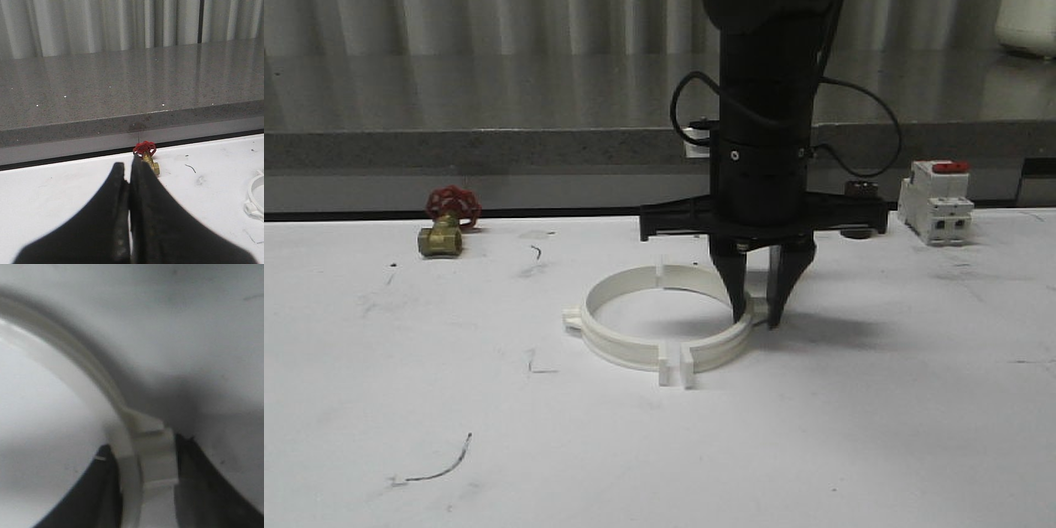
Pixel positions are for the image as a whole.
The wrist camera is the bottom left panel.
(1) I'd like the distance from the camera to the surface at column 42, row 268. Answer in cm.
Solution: 11cm
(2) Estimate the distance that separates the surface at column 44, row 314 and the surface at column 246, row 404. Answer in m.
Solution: 0.07m
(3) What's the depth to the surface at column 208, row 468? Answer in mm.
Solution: 97mm
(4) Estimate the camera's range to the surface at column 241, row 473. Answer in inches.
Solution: 5in
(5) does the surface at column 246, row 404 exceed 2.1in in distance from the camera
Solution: yes
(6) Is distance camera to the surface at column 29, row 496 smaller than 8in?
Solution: yes
